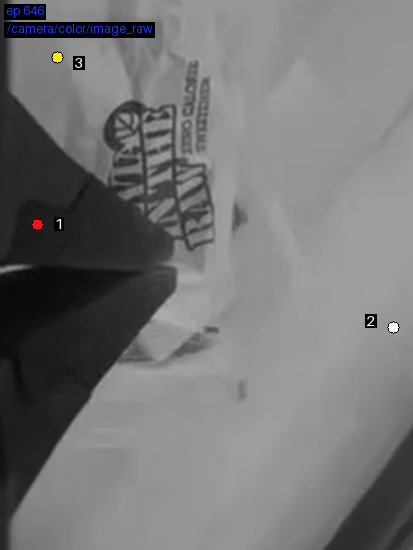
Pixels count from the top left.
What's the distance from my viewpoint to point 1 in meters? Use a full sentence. The camera sees point 1 at a depth of 0.063 m.
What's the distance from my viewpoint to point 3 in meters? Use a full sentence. The distance between the lens and point 3 is 0.194 m.
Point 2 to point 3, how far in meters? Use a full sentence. The direct distance between point 2 and point 3 works out to 0.161 m.
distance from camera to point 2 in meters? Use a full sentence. The distance from the camera to point 2 is 0.258 m.
